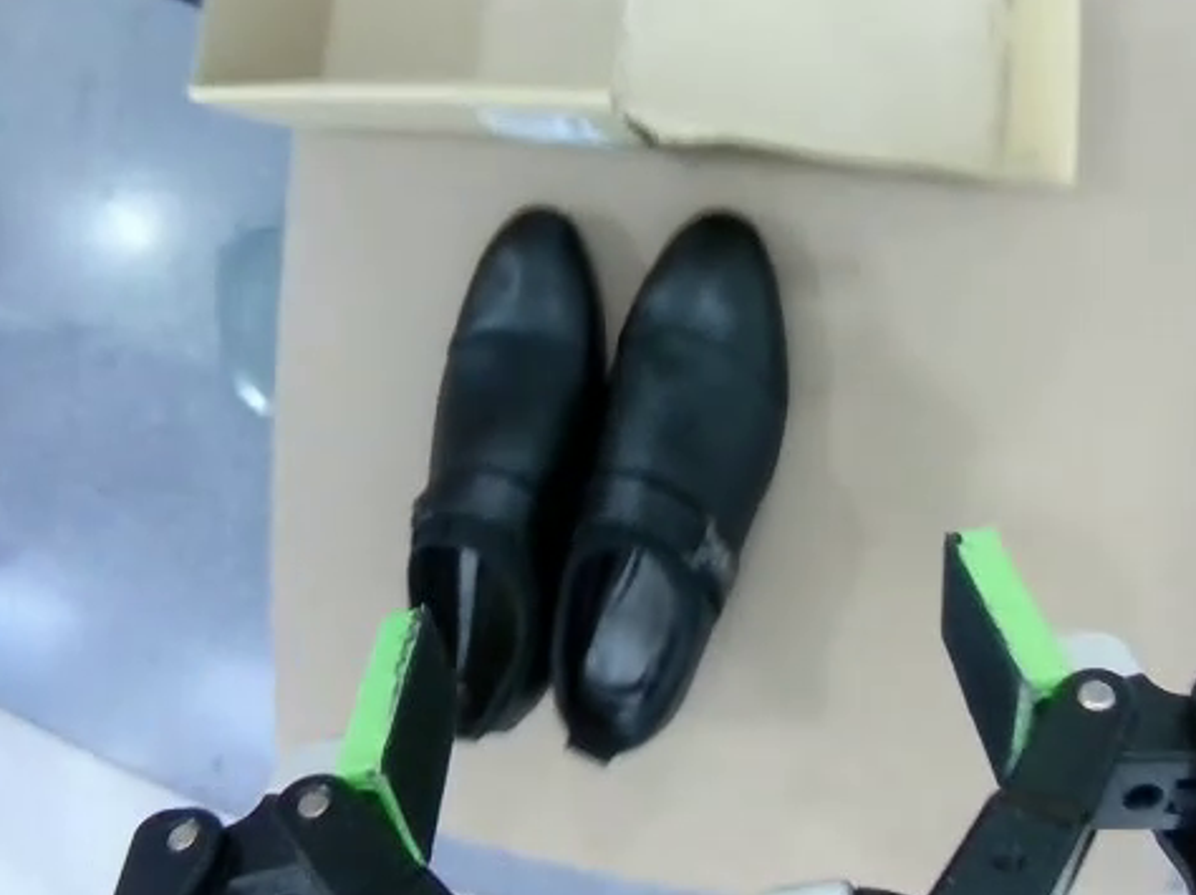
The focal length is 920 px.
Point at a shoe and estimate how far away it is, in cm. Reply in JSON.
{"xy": [697, 407], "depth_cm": 42.0}
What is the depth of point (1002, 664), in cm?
10.1
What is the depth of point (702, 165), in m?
0.464
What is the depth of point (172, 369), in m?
1.659
